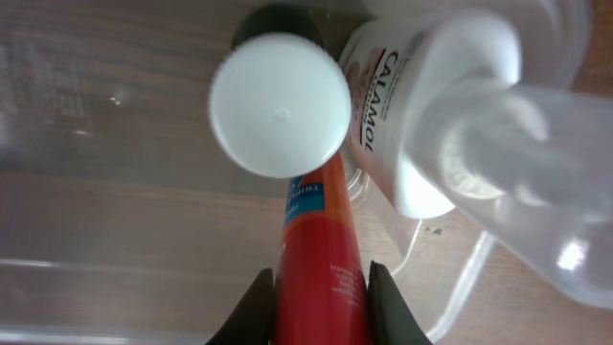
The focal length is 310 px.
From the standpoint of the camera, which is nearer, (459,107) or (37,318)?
(459,107)

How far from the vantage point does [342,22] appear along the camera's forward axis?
163mm

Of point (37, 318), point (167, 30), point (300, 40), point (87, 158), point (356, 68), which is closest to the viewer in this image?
point (300, 40)

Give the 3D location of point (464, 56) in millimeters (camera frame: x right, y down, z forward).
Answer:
(40, -29, 77)

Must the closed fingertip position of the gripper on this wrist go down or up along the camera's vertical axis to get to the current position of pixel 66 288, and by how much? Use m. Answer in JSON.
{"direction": "down", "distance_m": 0.050}

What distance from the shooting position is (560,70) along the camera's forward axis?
18.1 cm

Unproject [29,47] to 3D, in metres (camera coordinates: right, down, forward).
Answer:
(-0.140, -0.063, 0.158)

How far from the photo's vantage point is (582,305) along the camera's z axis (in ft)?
0.868

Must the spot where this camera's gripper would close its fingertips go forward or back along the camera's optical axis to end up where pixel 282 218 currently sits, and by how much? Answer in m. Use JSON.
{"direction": "forward", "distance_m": 0.115}

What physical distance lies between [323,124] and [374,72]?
0.175 ft

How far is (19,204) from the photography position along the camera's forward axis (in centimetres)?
19.3

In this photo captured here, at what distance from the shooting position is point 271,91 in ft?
0.203

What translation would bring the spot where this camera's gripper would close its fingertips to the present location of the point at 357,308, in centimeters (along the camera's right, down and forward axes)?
(1.3, -0.2, -2.0)

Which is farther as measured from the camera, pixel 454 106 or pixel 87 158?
pixel 87 158

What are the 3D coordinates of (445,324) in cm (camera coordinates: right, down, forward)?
(12.0, 13.0, 26.1)

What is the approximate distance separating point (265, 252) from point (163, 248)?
0.231ft

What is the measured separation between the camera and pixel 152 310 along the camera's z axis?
23.6 centimetres

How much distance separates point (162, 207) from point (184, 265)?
0.049m

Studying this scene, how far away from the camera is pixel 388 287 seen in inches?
3.03

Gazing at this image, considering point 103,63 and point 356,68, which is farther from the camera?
point 103,63

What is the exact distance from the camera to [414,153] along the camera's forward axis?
8.2 centimetres

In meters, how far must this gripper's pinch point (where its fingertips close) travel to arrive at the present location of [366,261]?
0.144

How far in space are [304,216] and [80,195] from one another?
0.552 ft

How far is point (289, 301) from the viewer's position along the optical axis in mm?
76

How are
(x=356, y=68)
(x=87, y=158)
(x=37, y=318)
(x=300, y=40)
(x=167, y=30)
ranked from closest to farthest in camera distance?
(x=300, y=40) → (x=356, y=68) → (x=167, y=30) → (x=87, y=158) → (x=37, y=318)

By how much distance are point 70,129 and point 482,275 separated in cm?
30.1

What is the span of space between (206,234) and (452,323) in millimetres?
217
